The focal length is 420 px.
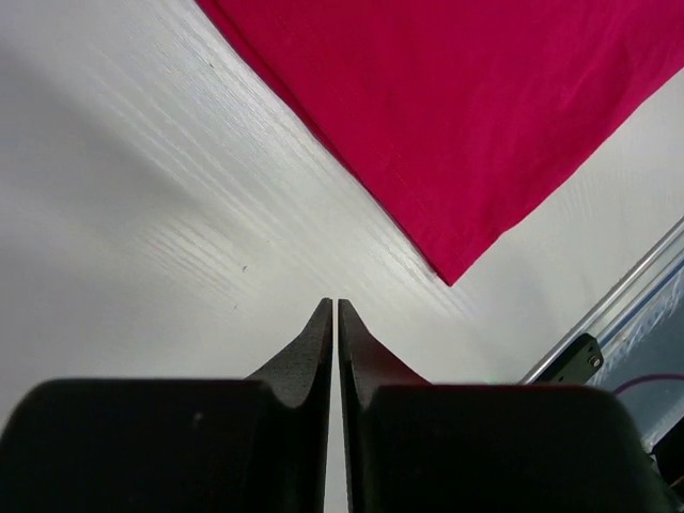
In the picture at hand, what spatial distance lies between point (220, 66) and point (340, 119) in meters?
0.051

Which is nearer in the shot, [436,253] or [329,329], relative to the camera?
[329,329]

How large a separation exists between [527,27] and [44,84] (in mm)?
197

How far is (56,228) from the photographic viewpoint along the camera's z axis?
0.480ft

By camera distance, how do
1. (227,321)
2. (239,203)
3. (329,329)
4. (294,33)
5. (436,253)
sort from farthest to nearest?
(436,253), (227,321), (239,203), (294,33), (329,329)

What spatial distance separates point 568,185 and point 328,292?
7.04 inches

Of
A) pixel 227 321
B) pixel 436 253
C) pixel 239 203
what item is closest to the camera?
pixel 239 203

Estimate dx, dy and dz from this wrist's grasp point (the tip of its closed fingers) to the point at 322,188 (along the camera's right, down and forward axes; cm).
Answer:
(-0.6, -5.0, 4.0)

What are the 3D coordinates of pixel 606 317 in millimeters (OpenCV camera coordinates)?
(253, 57, 399)

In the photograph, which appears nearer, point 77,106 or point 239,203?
point 77,106

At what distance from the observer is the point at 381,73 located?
0.173 meters

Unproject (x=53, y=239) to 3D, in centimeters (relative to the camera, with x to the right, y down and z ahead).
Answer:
(-10.3, -0.7, 14.8)

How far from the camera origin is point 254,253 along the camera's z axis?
0.189 meters

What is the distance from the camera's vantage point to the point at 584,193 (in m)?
0.289

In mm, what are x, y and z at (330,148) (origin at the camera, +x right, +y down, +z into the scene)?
(-5, -48, 181)

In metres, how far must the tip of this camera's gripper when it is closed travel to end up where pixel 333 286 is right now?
0.072

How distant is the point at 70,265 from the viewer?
0.155 m

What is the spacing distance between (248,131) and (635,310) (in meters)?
0.429

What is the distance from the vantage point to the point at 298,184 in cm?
18.3

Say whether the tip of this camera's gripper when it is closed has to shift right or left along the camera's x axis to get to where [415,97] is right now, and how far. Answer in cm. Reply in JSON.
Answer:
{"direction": "right", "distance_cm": 3.5}

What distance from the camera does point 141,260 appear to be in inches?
6.55

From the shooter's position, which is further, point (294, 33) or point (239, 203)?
point (239, 203)

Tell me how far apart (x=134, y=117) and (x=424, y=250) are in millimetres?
157

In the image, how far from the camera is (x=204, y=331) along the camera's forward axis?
0.645 ft

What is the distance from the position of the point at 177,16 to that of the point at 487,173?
0.166 meters

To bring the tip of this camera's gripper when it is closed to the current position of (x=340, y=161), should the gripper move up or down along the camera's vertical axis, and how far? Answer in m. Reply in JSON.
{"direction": "up", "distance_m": 0.061}

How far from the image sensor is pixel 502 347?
1.105ft
